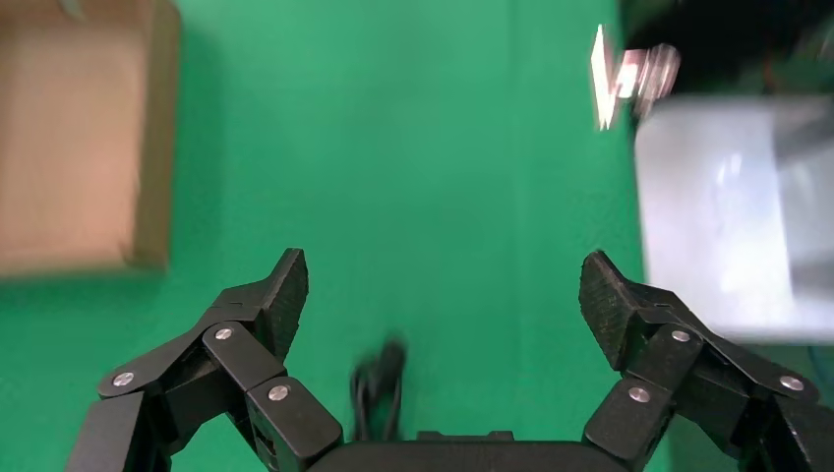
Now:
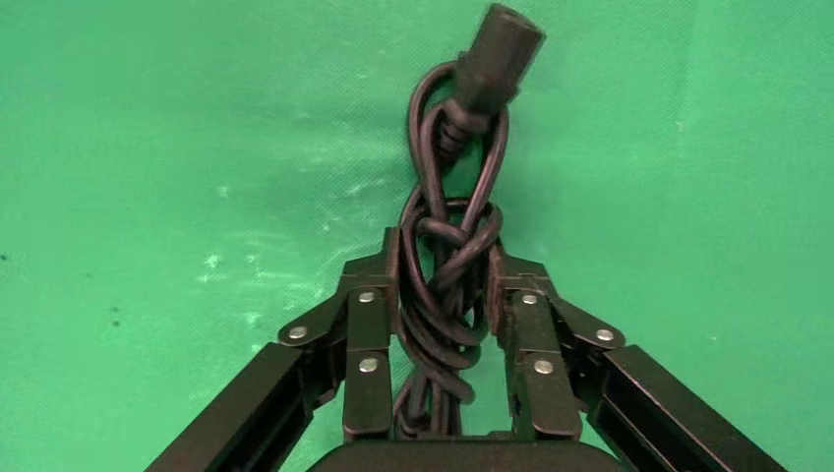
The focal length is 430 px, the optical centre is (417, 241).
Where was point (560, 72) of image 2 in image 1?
[454, 360]
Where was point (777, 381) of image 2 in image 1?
out of view
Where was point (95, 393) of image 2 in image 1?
out of view
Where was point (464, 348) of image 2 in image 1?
out of view
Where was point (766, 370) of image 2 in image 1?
out of view
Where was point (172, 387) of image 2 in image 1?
out of view
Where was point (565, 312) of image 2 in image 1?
on the gripper
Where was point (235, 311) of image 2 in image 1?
out of view
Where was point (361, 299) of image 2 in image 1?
on the gripper
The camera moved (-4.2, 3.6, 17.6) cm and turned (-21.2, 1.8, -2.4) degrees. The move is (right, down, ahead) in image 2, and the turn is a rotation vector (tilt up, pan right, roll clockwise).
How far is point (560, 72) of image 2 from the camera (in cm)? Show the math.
Match in image 1: (454, 360)
Lens distortion: small
With the camera's turn undone = (454, 360) rotated by (21.2, -1.8, 2.4) degrees = (438, 199)
Parallax in y = 199 − 72 = 127 px
Pixels from centre = 199 − 241 = -42 px
Depth = (focal length × move down − pixels from centre × move ahead) / parallax = (430 × 3.6 − (-42) × 17.6) / 127 = (1548 − (-739.2)) / 127 = 2287.2 / 127 = 18.0 cm
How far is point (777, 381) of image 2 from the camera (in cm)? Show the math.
Match in image 1: out of view, so can't triangulate
Depth ≈ 21.2 cm
